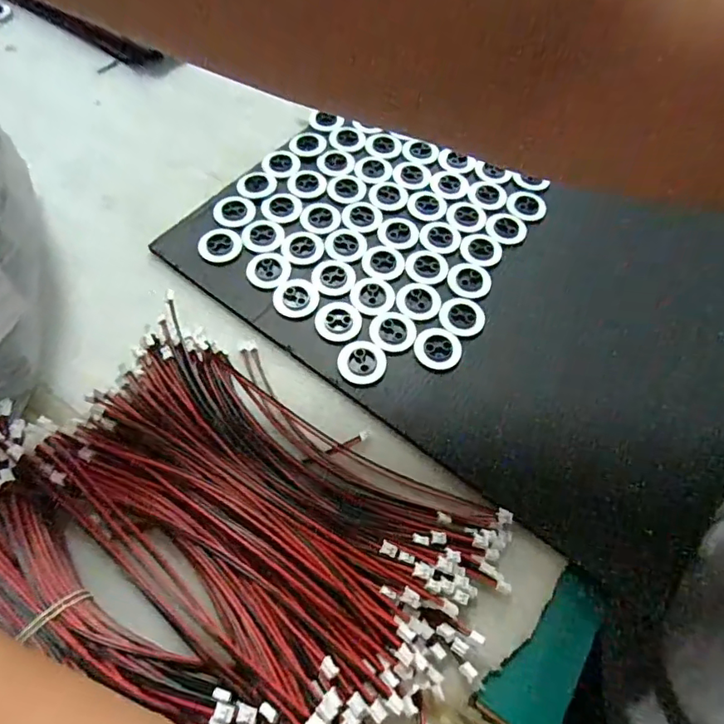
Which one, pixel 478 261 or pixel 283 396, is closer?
pixel 283 396

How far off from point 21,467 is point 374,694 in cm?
19.2

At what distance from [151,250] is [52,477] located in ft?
0.531

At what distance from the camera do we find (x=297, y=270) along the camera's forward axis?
0.332 meters

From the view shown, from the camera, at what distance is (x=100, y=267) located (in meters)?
0.329

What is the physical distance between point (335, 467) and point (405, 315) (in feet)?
0.347

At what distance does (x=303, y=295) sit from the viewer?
12.69 inches

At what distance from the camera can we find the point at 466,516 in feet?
0.862

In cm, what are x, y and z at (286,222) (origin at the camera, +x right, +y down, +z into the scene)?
(-5.2, -9.7, 35.3)

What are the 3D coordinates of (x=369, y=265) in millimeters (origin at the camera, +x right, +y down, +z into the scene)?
(5, -64, 337)

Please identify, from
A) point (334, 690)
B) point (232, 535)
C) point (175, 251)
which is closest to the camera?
point (334, 690)

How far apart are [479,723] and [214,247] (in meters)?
0.300

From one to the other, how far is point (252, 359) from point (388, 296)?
9.4cm

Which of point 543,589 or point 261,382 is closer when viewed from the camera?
point 543,589

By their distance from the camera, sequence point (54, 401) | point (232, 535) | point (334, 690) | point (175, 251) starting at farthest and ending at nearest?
point (175, 251), point (54, 401), point (232, 535), point (334, 690)

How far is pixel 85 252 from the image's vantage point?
33.0 centimetres

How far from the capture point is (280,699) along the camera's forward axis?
0.653 feet

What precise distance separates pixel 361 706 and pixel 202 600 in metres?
0.081

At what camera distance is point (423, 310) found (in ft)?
1.057

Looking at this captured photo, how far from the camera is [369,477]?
0.272 meters

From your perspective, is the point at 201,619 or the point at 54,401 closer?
the point at 201,619

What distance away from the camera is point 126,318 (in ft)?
1.042

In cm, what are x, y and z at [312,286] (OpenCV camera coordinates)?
(-3.2, -4.9, 32.6)
